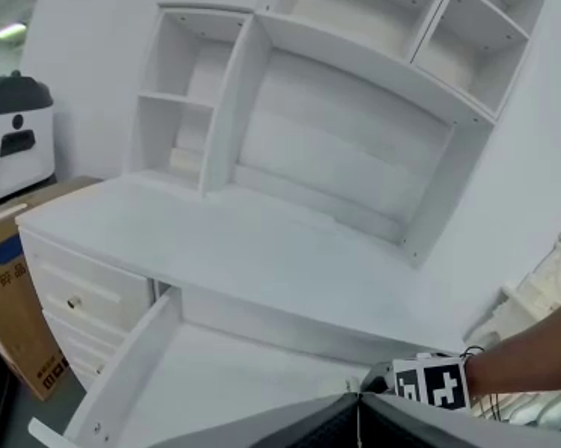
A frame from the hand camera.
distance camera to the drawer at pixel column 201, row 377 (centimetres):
32
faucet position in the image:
Not in the image
